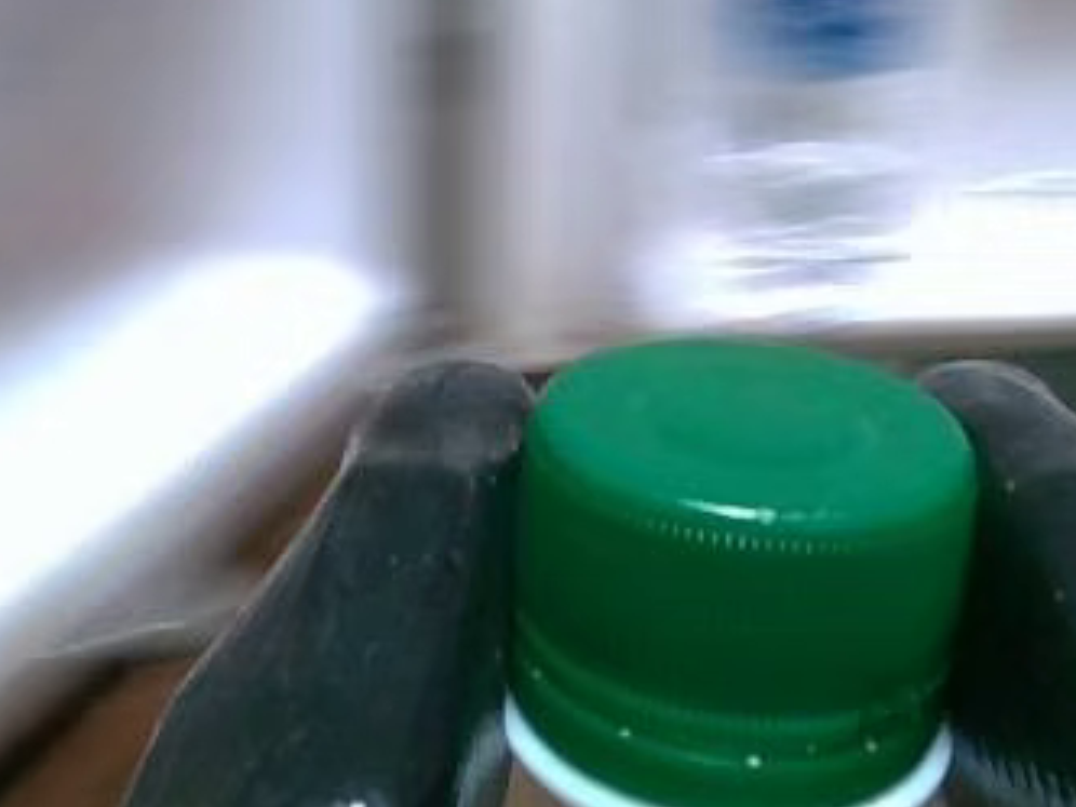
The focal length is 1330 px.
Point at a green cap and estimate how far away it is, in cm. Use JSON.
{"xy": [743, 572], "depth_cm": 6.9}
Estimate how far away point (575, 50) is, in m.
0.499
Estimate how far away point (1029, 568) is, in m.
0.070
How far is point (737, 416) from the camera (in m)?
0.080
